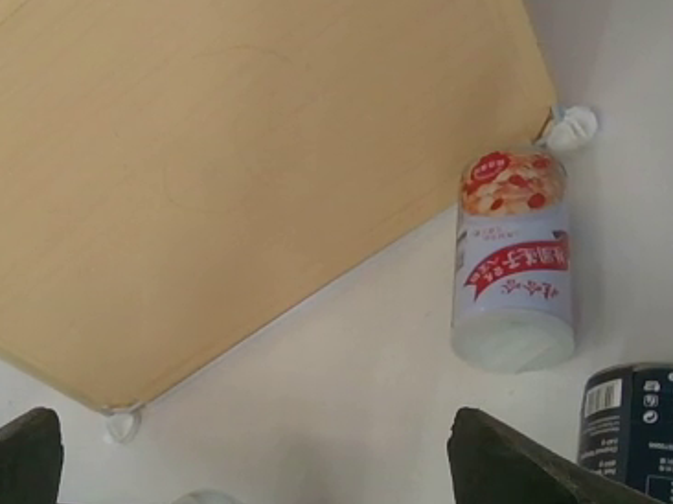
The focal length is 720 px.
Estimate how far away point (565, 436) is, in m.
0.394
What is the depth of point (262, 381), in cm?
53.3
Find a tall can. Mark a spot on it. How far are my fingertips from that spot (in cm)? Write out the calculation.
Where the fingertips would meet: at (254, 423), depth ≈ 14.9 cm
Tall can: at (512, 278), depth ≈ 38.6 cm
Ahead = object depth - fingertip depth = 38.6 - 14.9 = 23.7 cm
Right of the fingertips ≈ 13.6 cm
Down from the fingertips ≈ -5.1 cm
Straight-line distance = √(ahead² + right² + down²) = √(23.7² + 13.6² + (-5.1)²) = 27.8 cm
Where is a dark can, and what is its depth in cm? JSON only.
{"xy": [668, 429], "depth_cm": 30.1}
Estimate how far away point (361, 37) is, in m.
0.395
